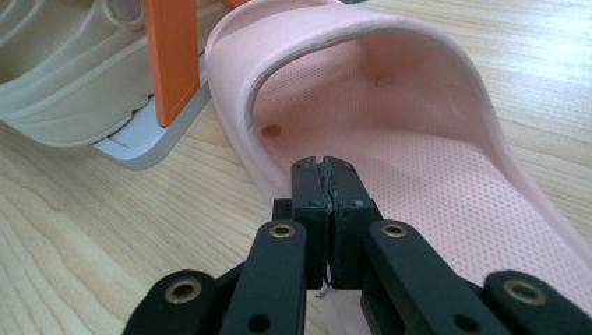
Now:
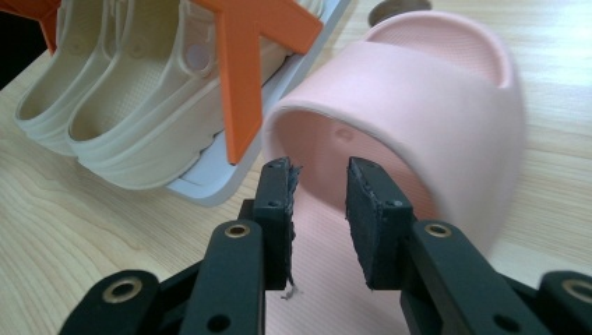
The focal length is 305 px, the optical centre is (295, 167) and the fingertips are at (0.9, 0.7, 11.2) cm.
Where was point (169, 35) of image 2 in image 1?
out of view
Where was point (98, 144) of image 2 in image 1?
[6, 91]
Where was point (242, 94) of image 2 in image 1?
[172, 51]
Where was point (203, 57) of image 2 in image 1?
[133, 7]
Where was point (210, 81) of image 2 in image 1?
[143, 36]
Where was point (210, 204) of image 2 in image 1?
[137, 167]
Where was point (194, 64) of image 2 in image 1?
[122, 14]
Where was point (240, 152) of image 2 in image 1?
[172, 115]
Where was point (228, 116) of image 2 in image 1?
[156, 73]
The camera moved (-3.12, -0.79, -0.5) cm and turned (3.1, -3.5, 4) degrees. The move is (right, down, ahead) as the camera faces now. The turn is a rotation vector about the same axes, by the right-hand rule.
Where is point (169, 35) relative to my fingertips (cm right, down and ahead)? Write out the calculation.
In image 1: out of view, so can't triangulate
Estimated depth ≈ 24.8 cm
Right of the camera = (x − centre x) × depth / focal length = (169 − 295) × 24.8 / 305 = -10.2 cm
Down from the camera = (y − centre y) × depth / focal length = (35 − 167) × 24.8 / 305 = -10.7 cm
Offset = (right, down, depth) − fingertips = (-10.2, -10.7, 24.8) − (0.9, 0.7, 11.2) = (-11.1, -11.4, 13.6) cm
If I closed now, would that point be between the fingertips? no
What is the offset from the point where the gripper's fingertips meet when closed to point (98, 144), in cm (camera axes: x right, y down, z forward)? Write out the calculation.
In image 1: (6, 91)
Lens distortion: small
Without the rotation = (6, 91) rotated by (-3.1, 3.5, -4) degrees = (38, 130)
Disparity in x = 38 − 98 = -60 px
Pixels from centre = 38 − 295 = -257 px
Depth = (focal length × move right − pixels from centre × move ahead) / disparity = (305 × (-3.12) − (-257) × (-0.5)) / (-60) = (-951.6 − 128.5) / (-60) = -1080.1 / (-60) = 18.0 cm
Right of the camera ≈ -11.8 cm
Down from the camera ≈ -1.4 cm
Offset = (right, down, depth) − fingertips = (-11.8, -1.4, 18.0) − (0.9, 0.7, 11.2) = (-12.7, -2.1, 6.8) cm
If I closed now, would that point be between the fingertips? no
